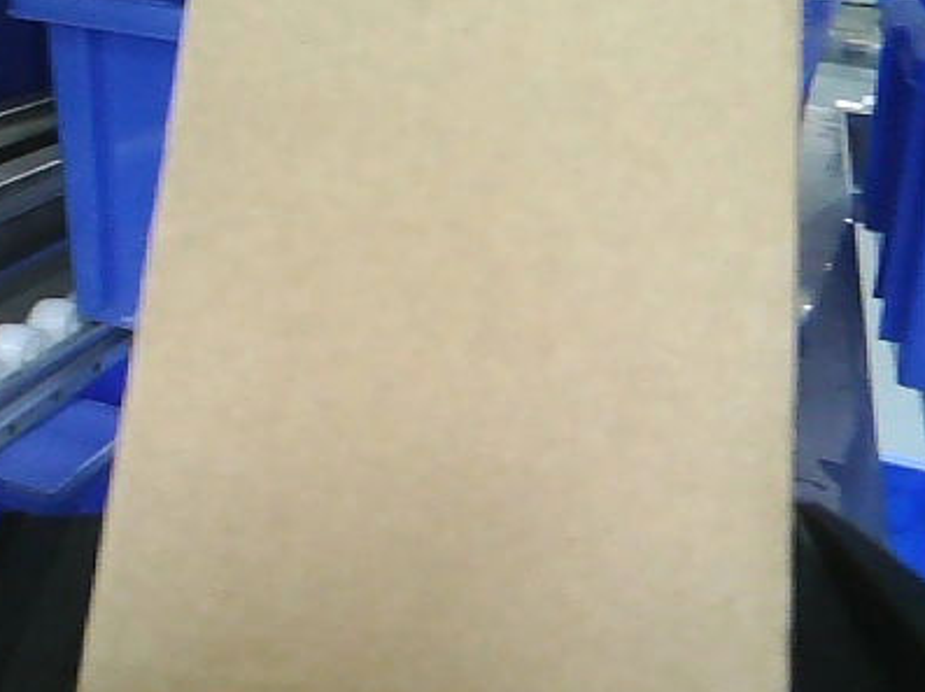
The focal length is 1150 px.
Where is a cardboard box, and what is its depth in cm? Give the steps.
Location: (453, 311)
Edge pixels: (142, 303), (794, 313)
Size in the image = √((794 - 142)² + (313 - 303)²) = 652 px
True size ≈ 5.0 cm
Distance from the camera = focal length × true size / size in the image = 1150 × 5.0 / 652 = 8.8 cm
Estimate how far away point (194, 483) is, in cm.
8.7
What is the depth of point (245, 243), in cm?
9.0
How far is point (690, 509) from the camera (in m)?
0.084
